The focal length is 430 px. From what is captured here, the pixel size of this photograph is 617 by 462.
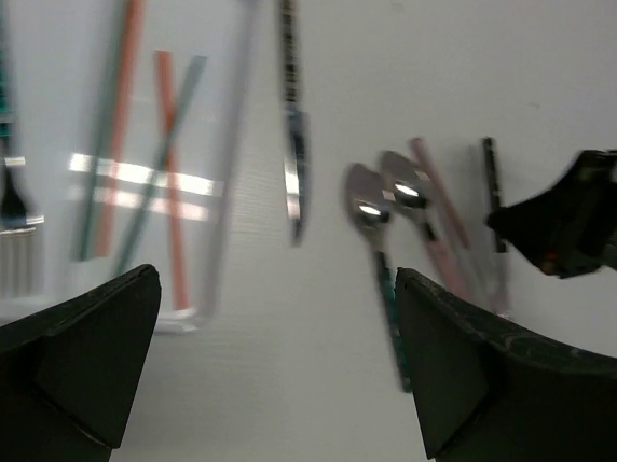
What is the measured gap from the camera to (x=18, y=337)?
0.265 feet

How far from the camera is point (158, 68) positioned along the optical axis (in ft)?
0.994

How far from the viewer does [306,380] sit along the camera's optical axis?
0.348 m

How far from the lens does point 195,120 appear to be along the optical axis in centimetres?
31.5

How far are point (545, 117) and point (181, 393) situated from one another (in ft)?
1.624

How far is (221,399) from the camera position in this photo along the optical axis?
315mm

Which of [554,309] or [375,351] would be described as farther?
[554,309]

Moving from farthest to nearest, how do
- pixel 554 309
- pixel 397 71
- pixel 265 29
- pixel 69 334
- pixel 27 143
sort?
pixel 554 309, pixel 397 71, pixel 265 29, pixel 27 143, pixel 69 334

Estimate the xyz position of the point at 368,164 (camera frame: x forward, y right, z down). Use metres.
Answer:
(0.387, 0.054, -0.061)

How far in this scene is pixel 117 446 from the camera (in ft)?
0.373

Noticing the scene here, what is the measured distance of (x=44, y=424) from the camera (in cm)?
8.0

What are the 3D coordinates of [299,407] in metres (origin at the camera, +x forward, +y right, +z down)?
(0.344, -0.008, 0.144)

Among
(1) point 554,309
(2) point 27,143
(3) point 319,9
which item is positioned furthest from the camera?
(1) point 554,309

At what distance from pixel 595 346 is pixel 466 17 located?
422 mm

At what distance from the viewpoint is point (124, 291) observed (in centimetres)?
11.7

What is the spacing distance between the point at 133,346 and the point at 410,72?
0.380 m

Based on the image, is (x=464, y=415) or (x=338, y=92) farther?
(x=338, y=92)

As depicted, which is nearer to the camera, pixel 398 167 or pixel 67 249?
pixel 67 249

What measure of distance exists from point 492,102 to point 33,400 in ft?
1.630

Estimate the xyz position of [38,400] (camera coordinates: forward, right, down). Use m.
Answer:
(0.078, -0.051, 0.032)

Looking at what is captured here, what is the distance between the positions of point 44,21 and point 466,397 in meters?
0.325

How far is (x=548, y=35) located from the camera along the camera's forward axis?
52.0cm

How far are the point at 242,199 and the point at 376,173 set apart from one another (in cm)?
13.0
